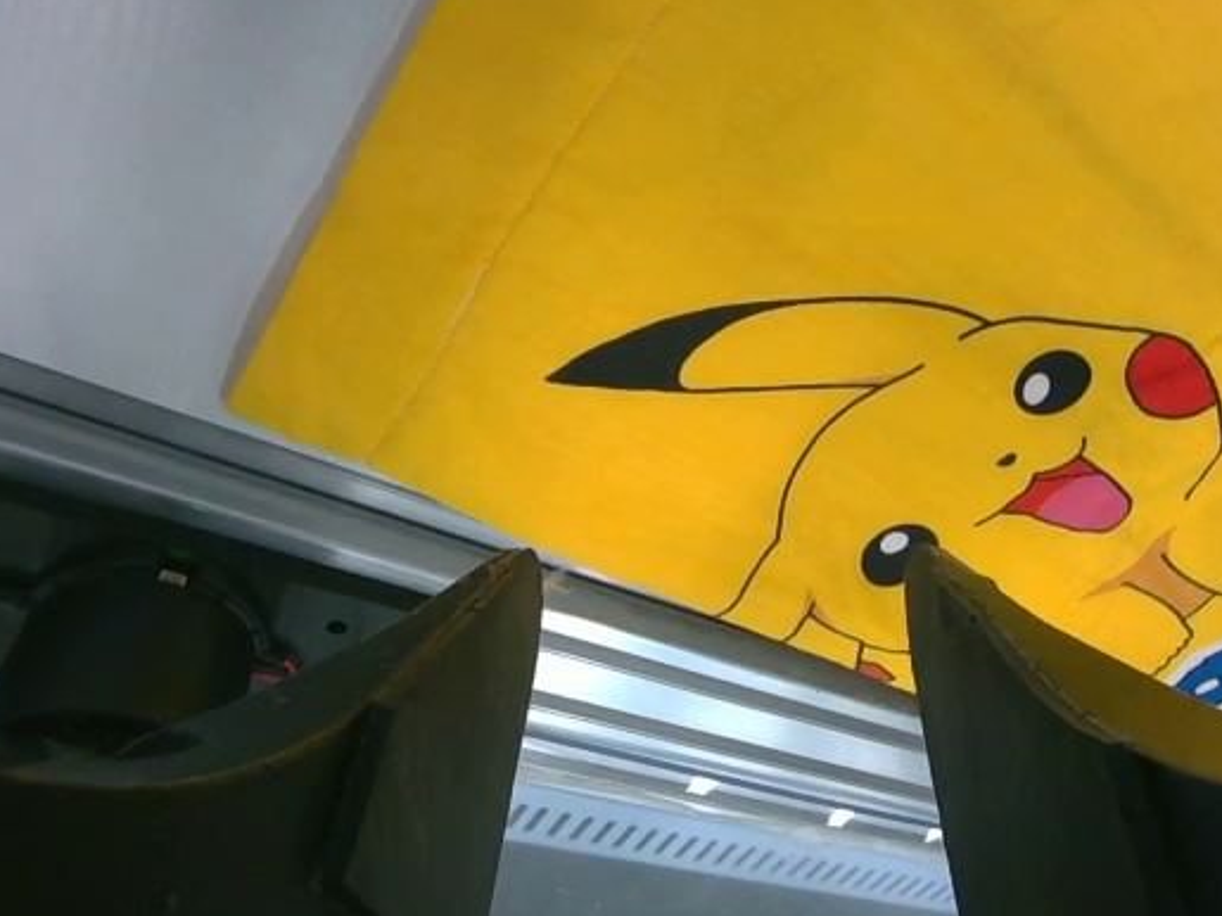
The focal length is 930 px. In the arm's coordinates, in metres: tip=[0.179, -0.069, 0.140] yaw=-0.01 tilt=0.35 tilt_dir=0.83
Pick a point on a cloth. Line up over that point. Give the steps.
Cloth: pixel (788, 231)
Going straight down, the gripper lands at: (615, 255)
Error right in the image ≈ 0.048 m
Error up in the image ≈ 0.001 m
Image right, in the arm's axes = (cos(yaw), sin(yaw)) = (cos(-0.01), sin(-0.01)) = (1.000, -0.010)
Image up, in the arm's axes = (-sin(yaw), cos(yaw)) = (0.010, 1.000)
Move = error right × image right + error up × image up = 0.048 × (1.000, -0.010) + 0.001 × (0.010, 1.000) = (0.048, 0.001) m
Target = tip + move = (0.179, -0.069) + (0.048, 0.001) = (0.227, -0.068) m
Length of the move = √(0.048² + 0.001²) = 0.048 m
Lined up to begin with (within 0.02 m)? 0.048 ≥ 0.02, so no
